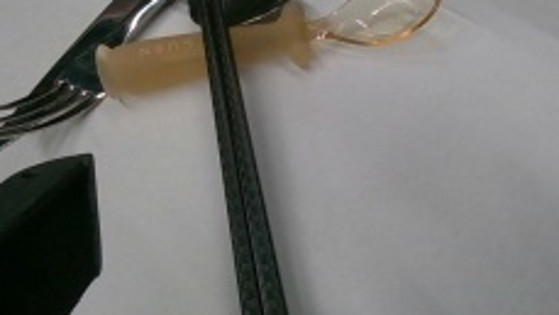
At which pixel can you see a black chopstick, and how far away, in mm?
(235, 142), 167 mm

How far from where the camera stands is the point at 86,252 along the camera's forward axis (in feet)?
0.294

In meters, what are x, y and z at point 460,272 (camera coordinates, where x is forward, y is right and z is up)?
(0.141, 0.048, -0.030)

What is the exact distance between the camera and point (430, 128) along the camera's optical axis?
169mm

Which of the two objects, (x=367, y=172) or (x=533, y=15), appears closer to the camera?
(x=367, y=172)

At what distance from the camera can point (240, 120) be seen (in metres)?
0.170

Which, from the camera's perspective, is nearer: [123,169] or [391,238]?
[391,238]

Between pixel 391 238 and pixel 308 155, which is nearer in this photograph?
pixel 391 238

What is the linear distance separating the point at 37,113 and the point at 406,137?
137mm

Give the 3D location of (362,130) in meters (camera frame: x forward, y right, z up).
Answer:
(0.174, 0.027, 0.009)

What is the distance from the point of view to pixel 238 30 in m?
0.197

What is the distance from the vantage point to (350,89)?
186 mm

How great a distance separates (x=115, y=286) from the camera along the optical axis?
0.159 m

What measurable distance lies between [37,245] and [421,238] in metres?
0.104

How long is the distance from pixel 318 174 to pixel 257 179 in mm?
20

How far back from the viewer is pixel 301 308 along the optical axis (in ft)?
0.472

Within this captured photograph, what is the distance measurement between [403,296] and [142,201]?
0.088 meters

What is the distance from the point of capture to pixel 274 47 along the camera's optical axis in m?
0.196
